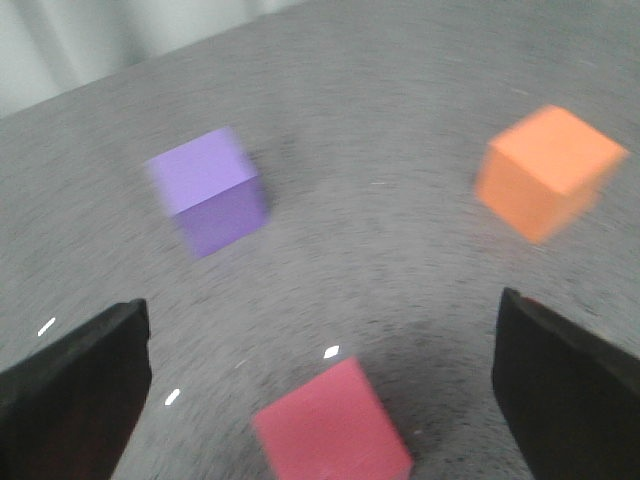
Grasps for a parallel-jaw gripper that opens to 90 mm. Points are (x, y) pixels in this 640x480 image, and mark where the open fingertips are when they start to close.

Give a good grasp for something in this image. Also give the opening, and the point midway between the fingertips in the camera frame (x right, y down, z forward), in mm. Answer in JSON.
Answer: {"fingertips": [[481, 159], [611, 195]], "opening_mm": 90, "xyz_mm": [161, -30, 357]}

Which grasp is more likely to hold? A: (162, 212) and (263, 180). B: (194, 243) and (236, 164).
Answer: A

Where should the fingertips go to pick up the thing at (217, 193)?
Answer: [[160, 217], [260, 170]]

